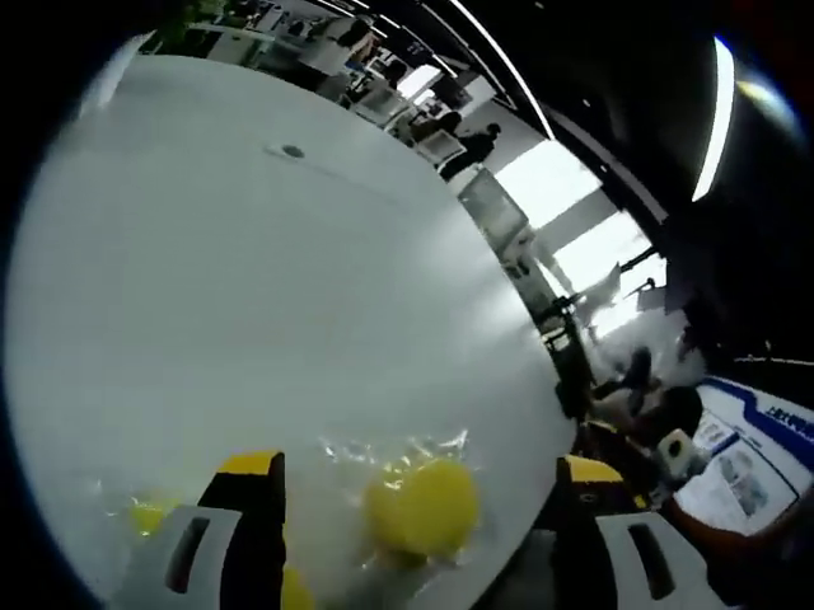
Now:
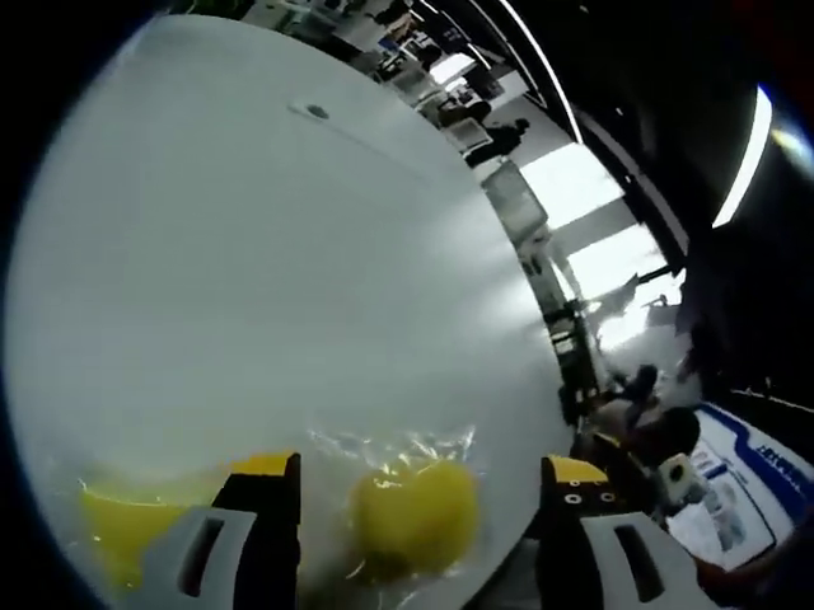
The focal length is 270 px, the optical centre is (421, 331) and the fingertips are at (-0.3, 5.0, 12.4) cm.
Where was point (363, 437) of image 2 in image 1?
[365, 443]
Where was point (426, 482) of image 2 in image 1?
[425, 479]
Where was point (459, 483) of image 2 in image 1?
[458, 480]
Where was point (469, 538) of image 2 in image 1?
[475, 529]
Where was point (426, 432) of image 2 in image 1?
[425, 436]
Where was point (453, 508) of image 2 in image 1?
[454, 503]
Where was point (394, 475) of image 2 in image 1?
[398, 475]
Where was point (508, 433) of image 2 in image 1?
[505, 432]
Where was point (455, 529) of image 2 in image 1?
[459, 521]
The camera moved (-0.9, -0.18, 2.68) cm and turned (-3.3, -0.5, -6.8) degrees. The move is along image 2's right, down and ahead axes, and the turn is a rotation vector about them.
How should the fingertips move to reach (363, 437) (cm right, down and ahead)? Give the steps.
In image 1: (365, 443)
Lens distortion: too large to triangulate
Depth ~ 16.3 cm
Right of the camera ~ -3.8 cm
Down from the camera ~ 6.8 cm
Offset = (right, down, depth) - fingertips = (-3.8, 6.8, 16.3) - (-0.3, 5.0, 12.4) = (-3.5, 1.8, 3.9) cm
If I closed now, would that point be between the fingertips? no
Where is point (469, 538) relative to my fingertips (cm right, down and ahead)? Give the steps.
In image 1: (475, 529)
Lens distortion: too large to triangulate
Depth ~ 13.8 cm
Right of the camera ~ 3.2 cm
Down from the camera ~ 13.7 cm
Offset = (right, down, depth) - fingertips = (3.2, 13.7, 13.8) - (-0.3, 5.0, 12.4) = (3.5, 8.7, 1.4) cm
If I closed now, would that point be between the fingertips? no
